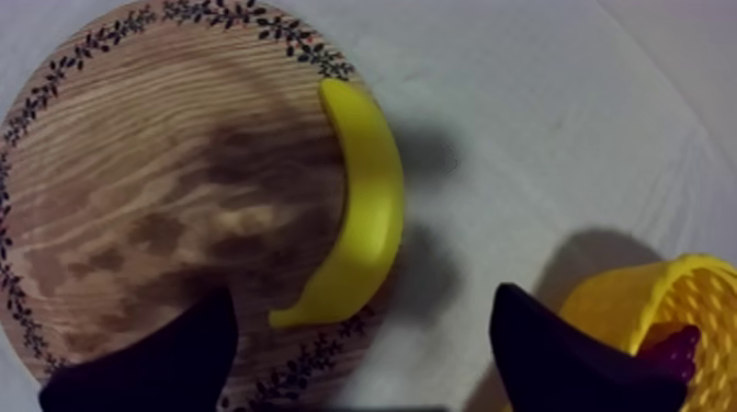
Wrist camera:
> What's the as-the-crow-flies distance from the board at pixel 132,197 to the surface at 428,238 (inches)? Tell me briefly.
7.5 in or so.
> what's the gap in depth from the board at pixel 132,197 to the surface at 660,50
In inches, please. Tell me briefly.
That's about 3.3 in.
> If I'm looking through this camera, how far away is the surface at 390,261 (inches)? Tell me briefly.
Approximately 9.0 in.
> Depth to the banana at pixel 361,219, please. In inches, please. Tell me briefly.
Its depth is about 8.8 in.
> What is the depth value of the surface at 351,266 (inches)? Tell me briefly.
I'd estimate 8.7 in.
